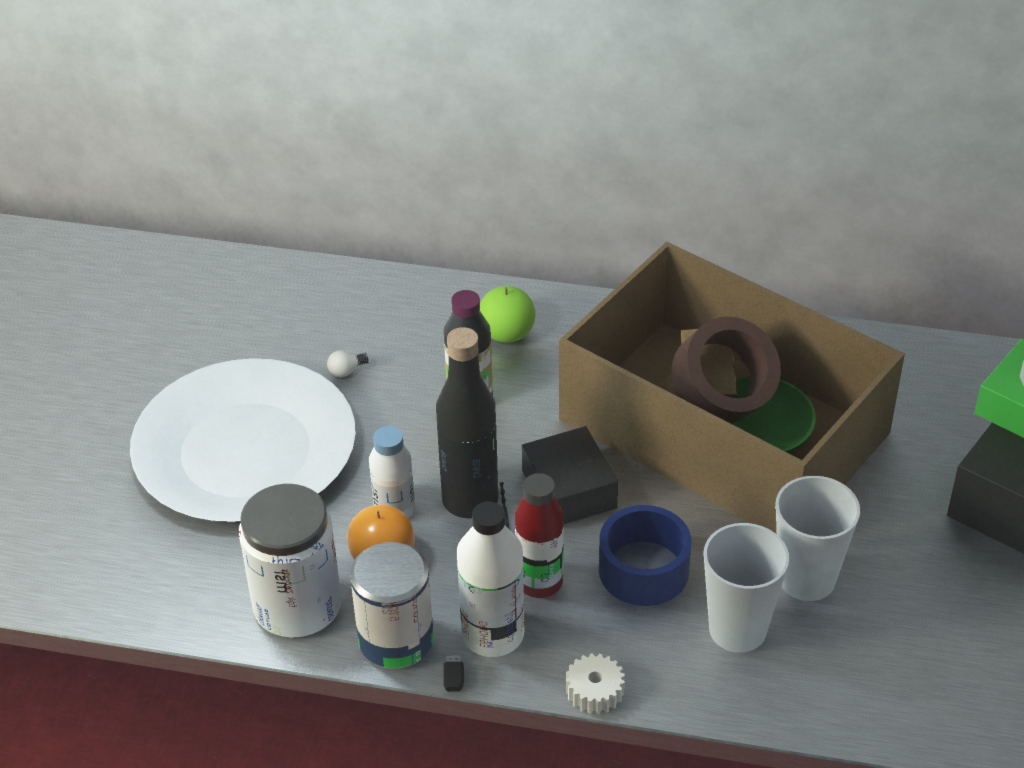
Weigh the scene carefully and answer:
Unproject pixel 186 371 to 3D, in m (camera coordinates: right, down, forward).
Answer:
(-0.369, -0.014, 2.087)

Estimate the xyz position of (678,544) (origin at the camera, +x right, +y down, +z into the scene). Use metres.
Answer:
(0.169, 0.163, 1.864)

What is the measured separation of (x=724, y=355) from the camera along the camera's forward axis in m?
1.99

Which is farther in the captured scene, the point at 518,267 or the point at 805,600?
the point at 518,267

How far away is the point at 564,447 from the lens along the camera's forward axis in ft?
6.35

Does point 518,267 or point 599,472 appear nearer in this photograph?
point 599,472

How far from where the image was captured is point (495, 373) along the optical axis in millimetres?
2077

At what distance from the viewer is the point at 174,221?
252.2 cm

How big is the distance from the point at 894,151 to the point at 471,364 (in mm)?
695

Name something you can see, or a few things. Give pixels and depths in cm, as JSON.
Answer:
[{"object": "gear", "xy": [595, 683], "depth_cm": 174.7}, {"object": "bottle", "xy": [391, 471], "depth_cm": 186.7}]

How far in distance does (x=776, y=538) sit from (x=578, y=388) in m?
0.32

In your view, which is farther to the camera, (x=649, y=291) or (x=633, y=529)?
(x=649, y=291)

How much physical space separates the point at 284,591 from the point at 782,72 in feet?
2.86

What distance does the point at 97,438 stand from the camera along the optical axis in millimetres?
2015

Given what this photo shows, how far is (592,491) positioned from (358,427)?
0.29 meters

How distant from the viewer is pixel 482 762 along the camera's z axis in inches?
95.28

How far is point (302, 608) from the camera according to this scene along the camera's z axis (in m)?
1.78

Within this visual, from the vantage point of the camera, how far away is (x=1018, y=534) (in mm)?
1864
